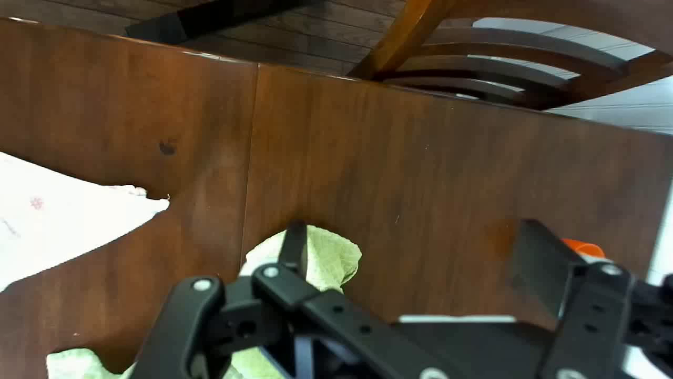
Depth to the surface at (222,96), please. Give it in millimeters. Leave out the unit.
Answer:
472
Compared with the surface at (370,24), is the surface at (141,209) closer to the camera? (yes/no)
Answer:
Yes
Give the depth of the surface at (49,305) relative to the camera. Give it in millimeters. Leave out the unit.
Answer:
461
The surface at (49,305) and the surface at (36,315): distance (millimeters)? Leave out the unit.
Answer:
19
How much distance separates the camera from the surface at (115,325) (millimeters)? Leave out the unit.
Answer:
486
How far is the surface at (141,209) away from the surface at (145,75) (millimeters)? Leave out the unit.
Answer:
155
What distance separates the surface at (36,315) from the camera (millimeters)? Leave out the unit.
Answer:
459
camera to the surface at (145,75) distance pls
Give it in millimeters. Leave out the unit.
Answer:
445
